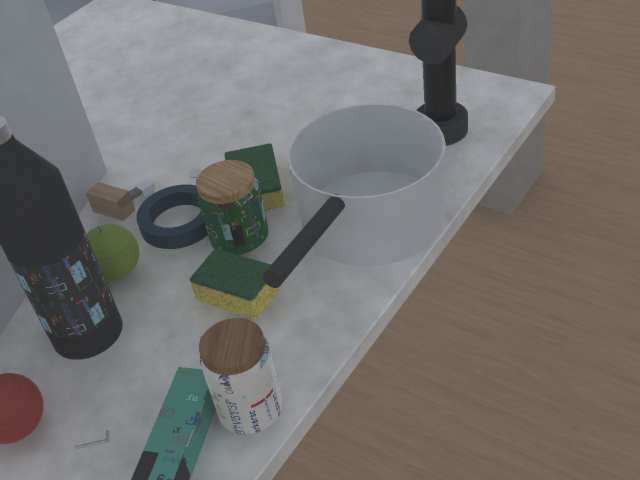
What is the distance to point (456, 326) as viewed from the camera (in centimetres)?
218.7

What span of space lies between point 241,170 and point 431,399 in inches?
44.80

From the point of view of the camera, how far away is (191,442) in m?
0.851

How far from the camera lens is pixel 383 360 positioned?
2133mm

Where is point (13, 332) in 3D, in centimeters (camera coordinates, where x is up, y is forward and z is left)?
(-11.7, 104.5, 38.7)

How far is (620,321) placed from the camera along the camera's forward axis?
2.132 metres

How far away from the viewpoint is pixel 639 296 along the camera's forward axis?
2.186 meters

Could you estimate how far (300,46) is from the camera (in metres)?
1.495

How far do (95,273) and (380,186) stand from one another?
0.419m

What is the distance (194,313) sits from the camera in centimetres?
103.0

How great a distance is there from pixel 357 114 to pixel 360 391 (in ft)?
3.576

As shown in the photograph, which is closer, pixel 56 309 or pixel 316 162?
pixel 56 309

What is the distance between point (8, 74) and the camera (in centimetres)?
102.7

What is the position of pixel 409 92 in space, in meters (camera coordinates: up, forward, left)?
(0.238, 1.339, -0.145)

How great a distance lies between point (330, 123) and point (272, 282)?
1.101ft

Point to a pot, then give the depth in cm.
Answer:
(365, 167), 118.7 cm

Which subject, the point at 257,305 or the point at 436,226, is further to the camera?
the point at 436,226

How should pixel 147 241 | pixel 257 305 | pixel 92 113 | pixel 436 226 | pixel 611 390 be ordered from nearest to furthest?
pixel 257 305 < pixel 436 226 < pixel 147 241 < pixel 92 113 < pixel 611 390
